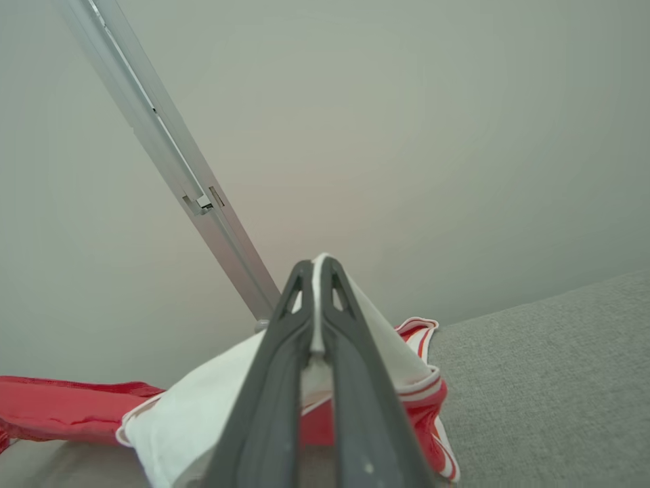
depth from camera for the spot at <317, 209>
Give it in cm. ~51.7 cm
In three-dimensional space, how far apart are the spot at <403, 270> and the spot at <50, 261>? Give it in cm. ~65.4 cm
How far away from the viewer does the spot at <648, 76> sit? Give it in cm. ~41.0 cm
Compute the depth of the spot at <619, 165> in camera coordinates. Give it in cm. ~46.0 cm
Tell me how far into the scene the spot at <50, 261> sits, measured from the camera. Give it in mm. ~597 mm
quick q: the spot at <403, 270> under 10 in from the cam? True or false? false
